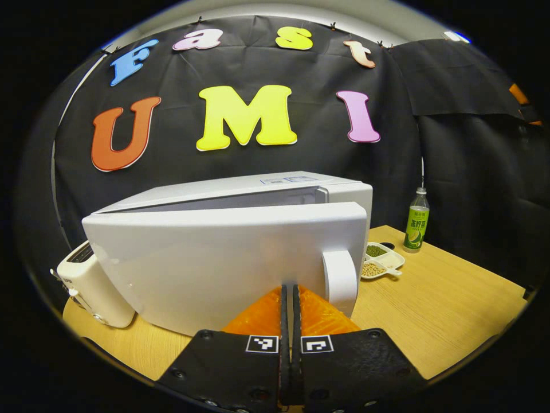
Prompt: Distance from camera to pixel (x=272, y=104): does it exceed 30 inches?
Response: no

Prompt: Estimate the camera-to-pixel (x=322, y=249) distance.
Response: It's roughly 5.0 inches from the lens.

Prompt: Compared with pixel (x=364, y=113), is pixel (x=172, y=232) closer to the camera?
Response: yes

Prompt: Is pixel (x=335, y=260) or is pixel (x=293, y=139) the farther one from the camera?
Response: The more distant is pixel (x=293, y=139).

